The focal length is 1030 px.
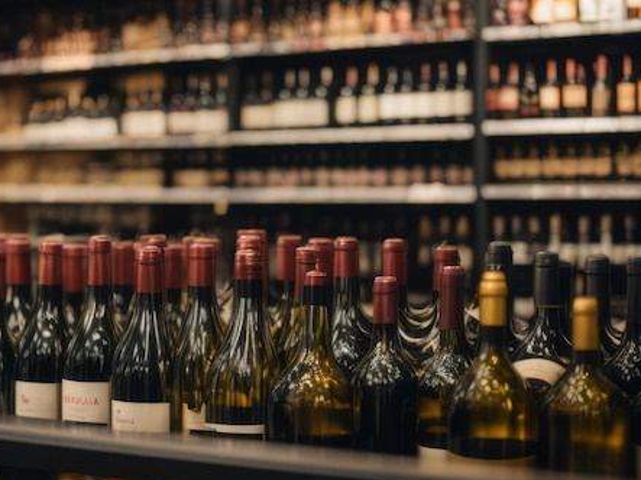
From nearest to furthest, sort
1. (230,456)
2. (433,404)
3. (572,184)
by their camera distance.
(230,456) < (433,404) < (572,184)

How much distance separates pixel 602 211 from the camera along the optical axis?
455 cm

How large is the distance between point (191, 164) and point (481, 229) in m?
1.79

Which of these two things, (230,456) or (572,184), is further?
(572,184)

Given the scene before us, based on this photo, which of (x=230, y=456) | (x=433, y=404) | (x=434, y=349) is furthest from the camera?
(x=434, y=349)

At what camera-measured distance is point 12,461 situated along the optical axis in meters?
1.03

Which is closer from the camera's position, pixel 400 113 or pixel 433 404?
pixel 433 404

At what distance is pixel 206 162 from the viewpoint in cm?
547

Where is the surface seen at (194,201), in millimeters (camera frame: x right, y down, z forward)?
(-610, -186, 4991)

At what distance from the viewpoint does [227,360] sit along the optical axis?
4.28 ft

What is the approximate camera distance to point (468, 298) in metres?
2.15

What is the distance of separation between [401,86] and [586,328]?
12.8 ft

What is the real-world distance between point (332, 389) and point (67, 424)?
309 millimetres

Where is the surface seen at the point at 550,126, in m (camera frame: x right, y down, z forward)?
(0.94, -0.46, 4.27)

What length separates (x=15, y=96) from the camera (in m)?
5.78

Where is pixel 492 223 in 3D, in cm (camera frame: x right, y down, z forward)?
(76, -7, 463)

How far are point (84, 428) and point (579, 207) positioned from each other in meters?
3.83

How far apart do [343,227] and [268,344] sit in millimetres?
3707

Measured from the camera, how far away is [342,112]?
15.6 feet

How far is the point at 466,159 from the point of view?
190 inches

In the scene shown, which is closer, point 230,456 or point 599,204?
point 230,456

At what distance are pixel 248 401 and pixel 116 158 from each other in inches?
181

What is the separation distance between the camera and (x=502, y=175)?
4581mm
